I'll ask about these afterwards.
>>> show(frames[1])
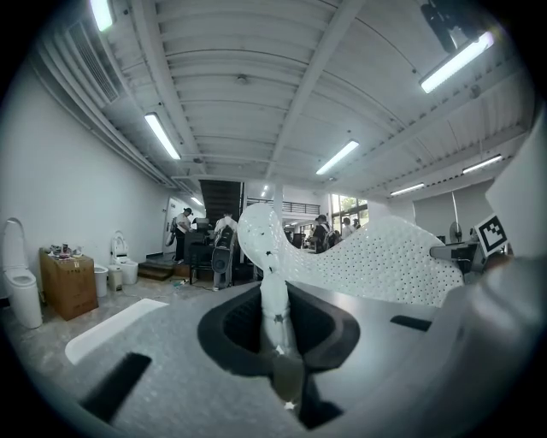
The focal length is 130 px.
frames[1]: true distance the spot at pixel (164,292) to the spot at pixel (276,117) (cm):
347
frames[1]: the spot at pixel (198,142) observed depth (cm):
213
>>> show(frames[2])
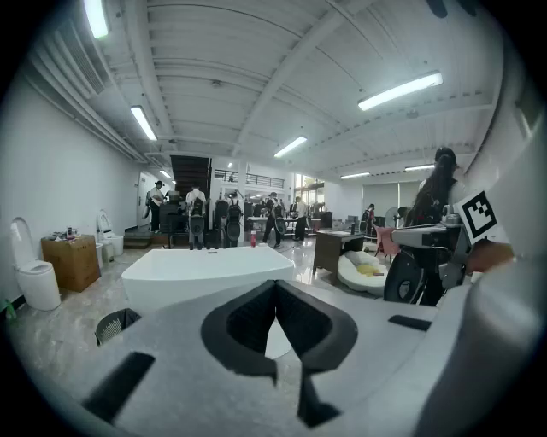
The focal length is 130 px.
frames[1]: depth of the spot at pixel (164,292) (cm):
167
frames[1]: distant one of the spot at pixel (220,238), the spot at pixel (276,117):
spot at pixel (220,238)
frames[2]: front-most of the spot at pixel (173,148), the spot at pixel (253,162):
spot at pixel (173,148)
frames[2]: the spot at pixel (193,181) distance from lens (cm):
411
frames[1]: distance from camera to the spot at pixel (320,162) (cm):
285
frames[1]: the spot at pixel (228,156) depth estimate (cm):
234
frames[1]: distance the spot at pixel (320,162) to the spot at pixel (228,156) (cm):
209
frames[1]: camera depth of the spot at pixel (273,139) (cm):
220
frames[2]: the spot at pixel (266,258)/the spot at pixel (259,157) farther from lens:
spot at pixel (259,157)
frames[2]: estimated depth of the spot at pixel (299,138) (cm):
230
